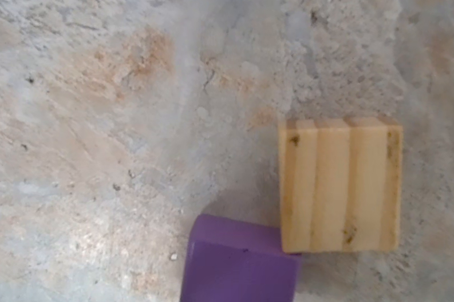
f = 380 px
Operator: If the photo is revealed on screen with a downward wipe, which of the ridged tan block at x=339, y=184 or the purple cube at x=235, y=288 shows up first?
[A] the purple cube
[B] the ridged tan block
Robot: B
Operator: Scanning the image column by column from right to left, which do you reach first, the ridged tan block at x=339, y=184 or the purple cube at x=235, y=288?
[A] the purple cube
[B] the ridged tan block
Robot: B
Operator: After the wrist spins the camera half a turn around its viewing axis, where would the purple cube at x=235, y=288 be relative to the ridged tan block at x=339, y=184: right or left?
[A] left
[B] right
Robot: B
